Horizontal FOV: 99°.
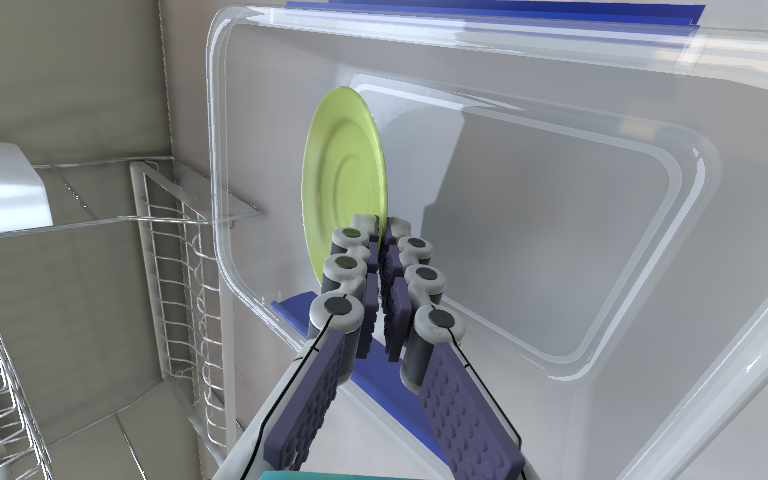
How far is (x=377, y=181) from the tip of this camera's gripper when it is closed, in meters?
0.044

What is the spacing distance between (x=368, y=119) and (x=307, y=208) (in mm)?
114

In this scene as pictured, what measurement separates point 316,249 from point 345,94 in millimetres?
112

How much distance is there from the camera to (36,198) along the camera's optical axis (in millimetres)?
274

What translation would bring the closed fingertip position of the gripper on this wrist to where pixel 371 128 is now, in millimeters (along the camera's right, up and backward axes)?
(-4, 59, -7)

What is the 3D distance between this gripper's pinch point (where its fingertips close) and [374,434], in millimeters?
261

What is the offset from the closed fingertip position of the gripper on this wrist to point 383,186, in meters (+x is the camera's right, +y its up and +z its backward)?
(0.002, 0.029, 0.003)

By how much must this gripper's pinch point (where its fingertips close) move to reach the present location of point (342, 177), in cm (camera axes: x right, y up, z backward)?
(-2.5, 4.7, -7.0)

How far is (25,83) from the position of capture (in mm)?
357

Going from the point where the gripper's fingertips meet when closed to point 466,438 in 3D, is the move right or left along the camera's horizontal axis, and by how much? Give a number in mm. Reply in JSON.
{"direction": "right", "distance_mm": 21}

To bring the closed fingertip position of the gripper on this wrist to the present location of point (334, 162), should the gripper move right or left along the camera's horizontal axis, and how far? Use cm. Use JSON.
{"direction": "left", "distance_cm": 3.1}

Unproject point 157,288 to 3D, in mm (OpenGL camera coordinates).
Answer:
(-377, -81, -547)

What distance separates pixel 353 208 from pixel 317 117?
0.219 ft

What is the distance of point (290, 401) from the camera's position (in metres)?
0.064

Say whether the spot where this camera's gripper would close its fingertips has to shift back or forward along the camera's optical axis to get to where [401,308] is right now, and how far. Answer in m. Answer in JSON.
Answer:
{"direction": "back", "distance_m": 0.053}

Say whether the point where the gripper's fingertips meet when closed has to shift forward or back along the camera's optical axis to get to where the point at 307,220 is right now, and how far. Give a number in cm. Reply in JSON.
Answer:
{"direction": "forward", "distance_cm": 10.4}

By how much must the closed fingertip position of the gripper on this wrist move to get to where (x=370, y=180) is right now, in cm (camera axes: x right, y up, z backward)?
(-0.5, 3.8, -3.2)

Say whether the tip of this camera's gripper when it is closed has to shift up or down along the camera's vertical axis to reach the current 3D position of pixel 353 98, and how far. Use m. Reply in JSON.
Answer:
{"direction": "up", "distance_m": 0.079}

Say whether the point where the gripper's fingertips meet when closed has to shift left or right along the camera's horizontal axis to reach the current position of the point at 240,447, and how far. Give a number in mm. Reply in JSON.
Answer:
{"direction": "left", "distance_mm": 24}

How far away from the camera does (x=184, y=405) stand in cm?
58.0
